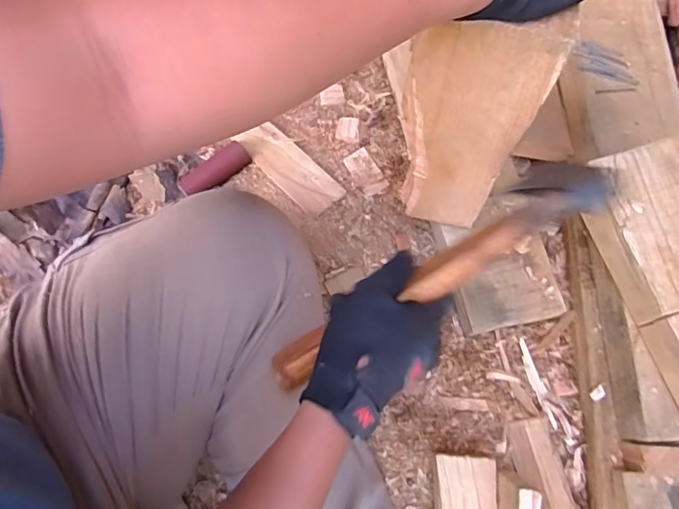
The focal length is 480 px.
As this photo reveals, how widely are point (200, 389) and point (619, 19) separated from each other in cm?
68.0

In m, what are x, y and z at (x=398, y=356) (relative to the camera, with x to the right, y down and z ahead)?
(0.045, 0.078, 0.368)

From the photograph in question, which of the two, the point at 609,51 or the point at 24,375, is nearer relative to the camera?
the point at 24,375

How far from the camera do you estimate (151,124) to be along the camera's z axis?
0.840 ft

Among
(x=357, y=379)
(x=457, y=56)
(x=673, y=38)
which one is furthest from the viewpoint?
(x=673, y=38)

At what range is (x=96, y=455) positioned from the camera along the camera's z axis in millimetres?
421

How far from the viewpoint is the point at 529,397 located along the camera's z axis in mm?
571

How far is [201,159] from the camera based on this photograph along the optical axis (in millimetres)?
692

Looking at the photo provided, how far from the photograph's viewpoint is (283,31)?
0.26 metres

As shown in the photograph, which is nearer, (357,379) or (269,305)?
(357,379)

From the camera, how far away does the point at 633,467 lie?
500mm

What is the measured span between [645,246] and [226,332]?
1.375 feet

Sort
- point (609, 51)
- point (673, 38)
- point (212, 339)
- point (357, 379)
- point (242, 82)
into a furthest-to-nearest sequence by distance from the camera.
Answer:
1. point (673, 38)
2. point (609, 51)
3. point (212, 339)
4. point (357, 379)
5. point (242, 82)

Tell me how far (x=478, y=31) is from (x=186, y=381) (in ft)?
1.28

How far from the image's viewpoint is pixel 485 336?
597mm

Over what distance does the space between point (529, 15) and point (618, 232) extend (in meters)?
0.25

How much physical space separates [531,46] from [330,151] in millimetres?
364

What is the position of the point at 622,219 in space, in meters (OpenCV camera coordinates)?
(0.286, -0.036, 0.489)

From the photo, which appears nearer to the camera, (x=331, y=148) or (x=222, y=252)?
(x=222, y=252)

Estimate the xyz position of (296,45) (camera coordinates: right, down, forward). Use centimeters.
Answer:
(-2.5, -11.7, 27.0)

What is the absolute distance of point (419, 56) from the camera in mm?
404

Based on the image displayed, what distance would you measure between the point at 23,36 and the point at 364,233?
1.577 ft

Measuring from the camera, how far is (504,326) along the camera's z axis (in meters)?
0.59
